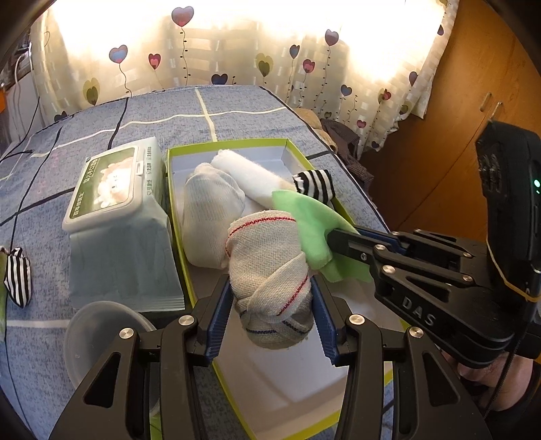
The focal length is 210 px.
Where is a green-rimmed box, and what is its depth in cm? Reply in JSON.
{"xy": [288, 393], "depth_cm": 11.9}
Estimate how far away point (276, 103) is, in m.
0.381
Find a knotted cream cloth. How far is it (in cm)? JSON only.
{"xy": [269, 277], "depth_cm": 10.0}
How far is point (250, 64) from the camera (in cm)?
45.8
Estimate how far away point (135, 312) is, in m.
0.085
